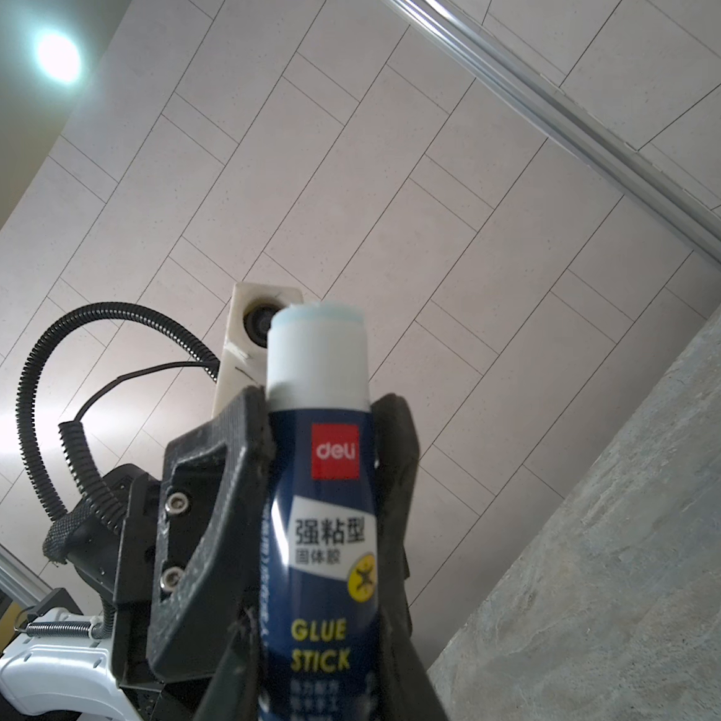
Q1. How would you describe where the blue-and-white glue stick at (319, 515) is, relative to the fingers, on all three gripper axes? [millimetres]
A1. right by 0 millimeters, then up by 37 millimeters, then back by 3 millimeters

